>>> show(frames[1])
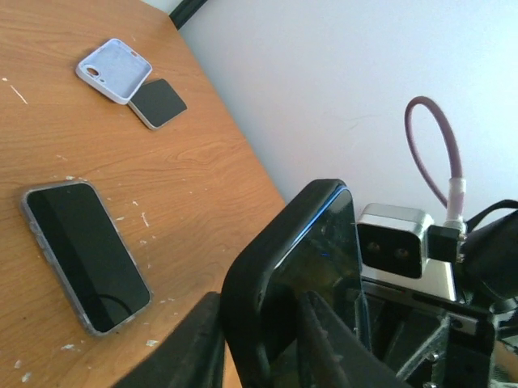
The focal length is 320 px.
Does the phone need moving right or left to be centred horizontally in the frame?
Right
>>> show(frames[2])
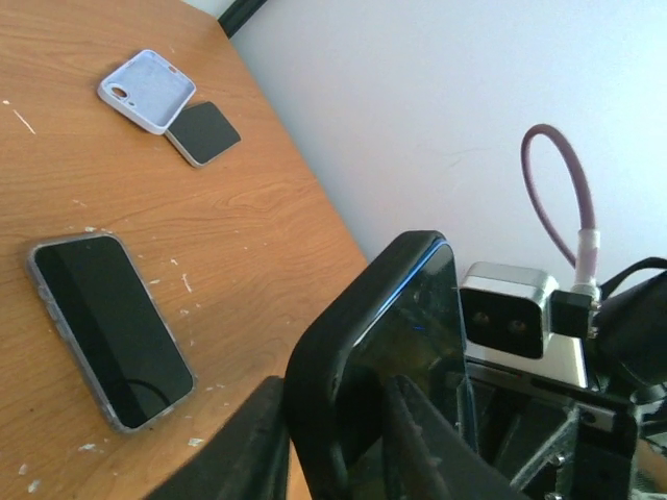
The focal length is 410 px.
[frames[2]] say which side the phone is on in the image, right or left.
Left
